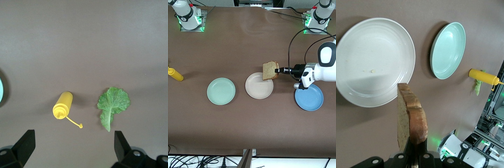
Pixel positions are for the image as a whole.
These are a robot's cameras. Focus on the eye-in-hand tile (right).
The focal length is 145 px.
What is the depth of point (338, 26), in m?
0.254
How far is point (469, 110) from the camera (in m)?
1.118
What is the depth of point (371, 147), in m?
0.438
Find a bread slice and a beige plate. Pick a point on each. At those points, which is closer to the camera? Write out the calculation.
Bread slice: at (411, 119), depth ~ 13.9 cm
Beige plate: at (372, 56), depth ~ 31.8 cm
Comparison: 13.9 < 31.8
Closer: bread slice
